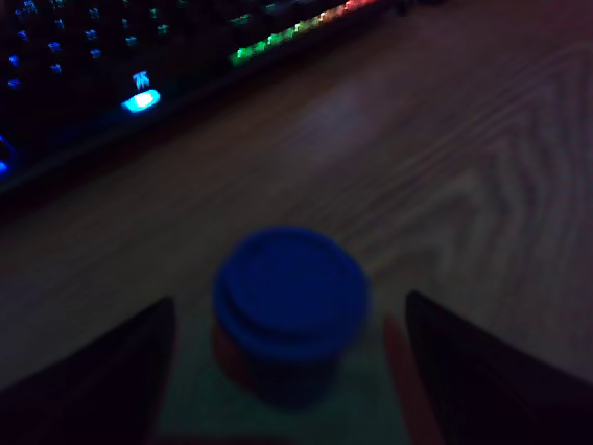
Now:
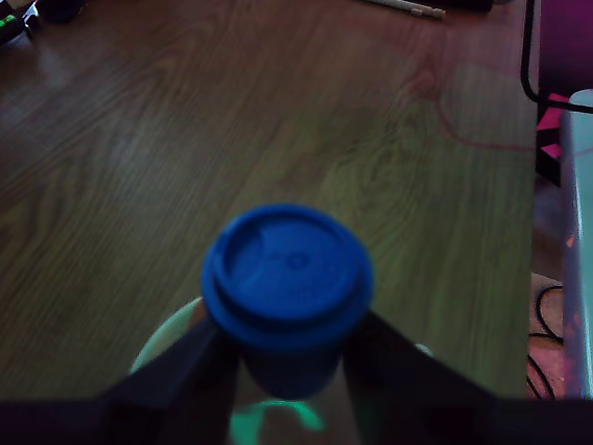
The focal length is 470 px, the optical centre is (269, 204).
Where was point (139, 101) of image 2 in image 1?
[573, 81]
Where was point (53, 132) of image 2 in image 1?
[472, 101]
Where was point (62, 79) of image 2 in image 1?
[456, 53]
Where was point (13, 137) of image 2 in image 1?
[423, 101]
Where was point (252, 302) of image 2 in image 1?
moved
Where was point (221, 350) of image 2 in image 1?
on the gripper
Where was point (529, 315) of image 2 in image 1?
out of view
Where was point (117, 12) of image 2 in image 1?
out of view
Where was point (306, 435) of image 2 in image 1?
out of view
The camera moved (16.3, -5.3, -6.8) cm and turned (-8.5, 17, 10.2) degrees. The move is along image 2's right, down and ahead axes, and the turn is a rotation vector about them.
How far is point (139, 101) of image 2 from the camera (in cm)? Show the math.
In image 1: (573, 81)
Lens distortion: small
Corrected for the turn = (573, 81) rotated by (8.5, -17, -10.2) degrees = (385, -14)
Shift in x = 385 - 139 = 246 px
Pixels from centre = 385 - 269 = 116 px
Depth = (focal length · move right - pixels from centre · move ahead) / shift = (470 · 16.3 - 116 · (-6.8)) / 246 = (7661 - (-788.8)) / 246 = 8449.8 / 246 = 34.3 cm
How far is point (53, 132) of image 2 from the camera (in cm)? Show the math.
In image 1: (472, 101)
Lens distortion: small
Corrected for the turn = (472, 101) rotated by (8.5, -17, -10.2) degrees = (301, 13)
Shift in x = 301 - 53 = 248 px
Pixels from centre = 301 - 269 = 32 px
Depth = (focal length · move right - pixels from centre · move ahead) / shift = (470 · 16.3 - 32 · (-6.8)) / 248 = (7661 - (-217.6)) / 248 = 7878.6 / 248 = 31.8 cm
